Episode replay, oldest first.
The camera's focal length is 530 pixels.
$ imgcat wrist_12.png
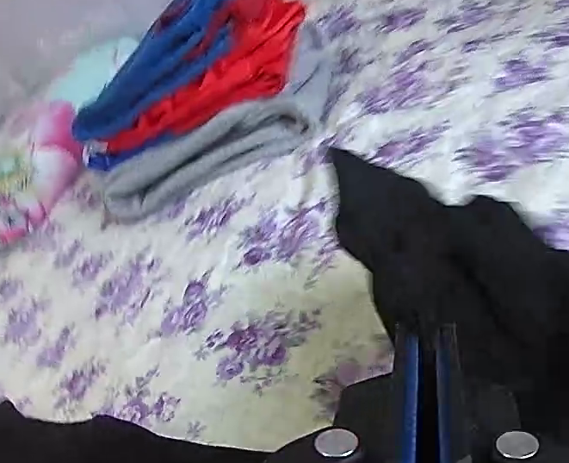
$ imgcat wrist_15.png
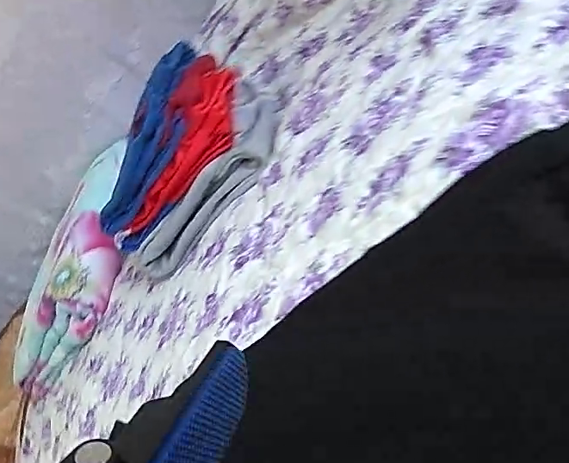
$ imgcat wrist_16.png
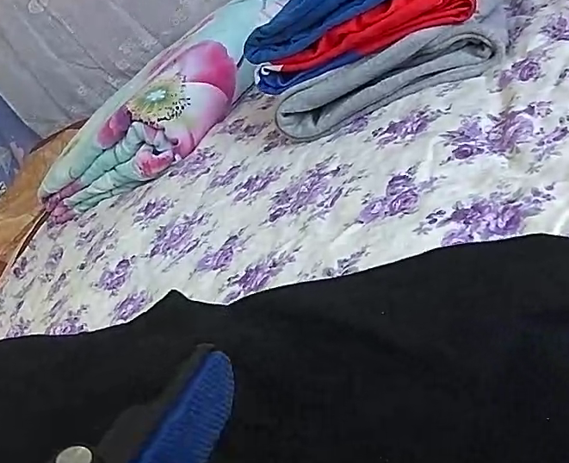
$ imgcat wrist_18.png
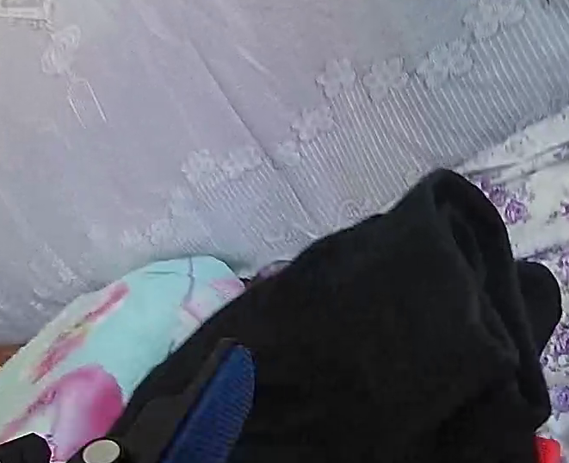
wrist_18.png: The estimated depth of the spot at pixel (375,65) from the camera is 46.8 cm.
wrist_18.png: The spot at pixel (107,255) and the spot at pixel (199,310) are 23.7 cm apart.
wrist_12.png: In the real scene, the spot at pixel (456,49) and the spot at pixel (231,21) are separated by 20.2 cm, point to point.
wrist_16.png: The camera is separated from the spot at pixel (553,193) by 23.8 cm.
